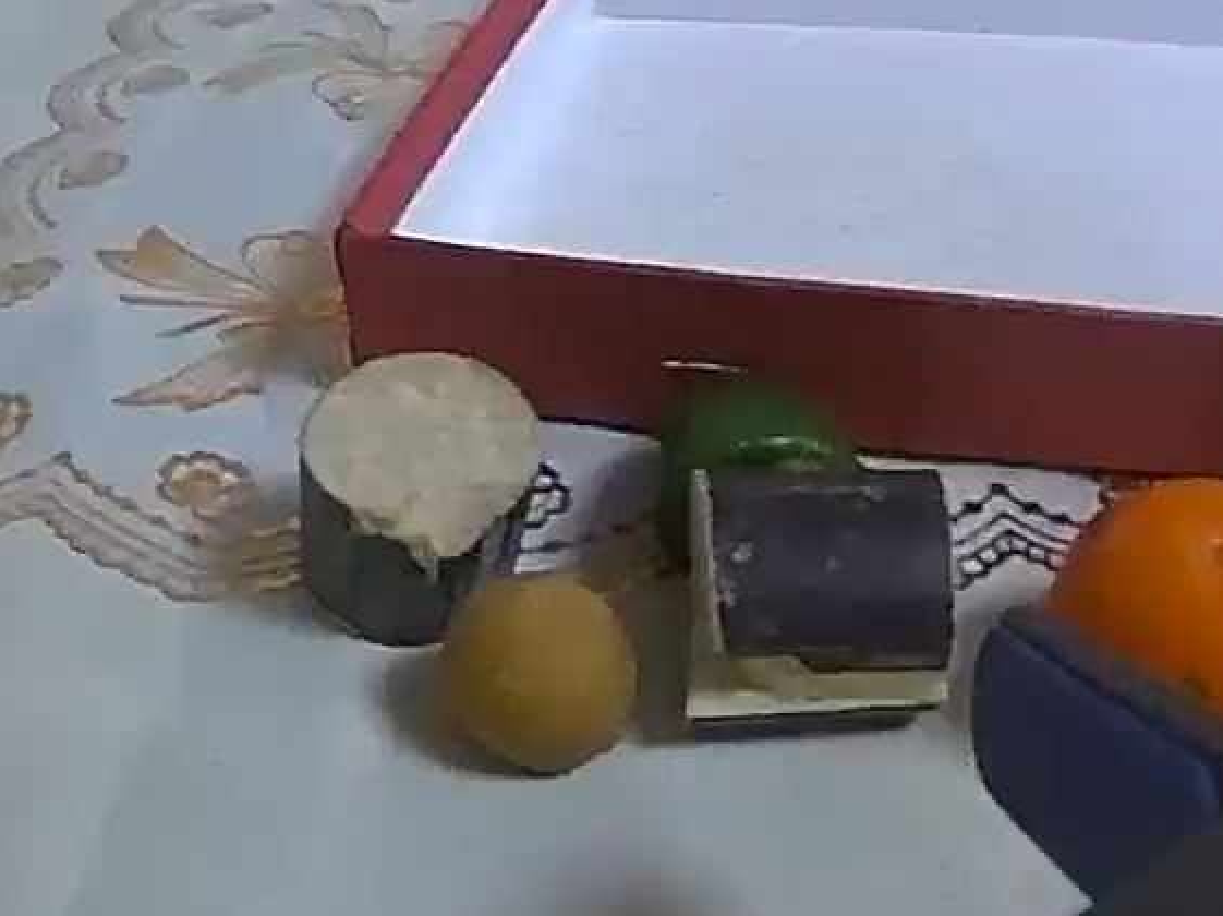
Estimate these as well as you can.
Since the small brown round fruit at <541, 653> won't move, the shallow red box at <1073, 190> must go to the left in the image to meet it.
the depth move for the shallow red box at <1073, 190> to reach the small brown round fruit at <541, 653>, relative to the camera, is closer
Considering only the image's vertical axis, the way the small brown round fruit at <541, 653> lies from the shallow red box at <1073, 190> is down.
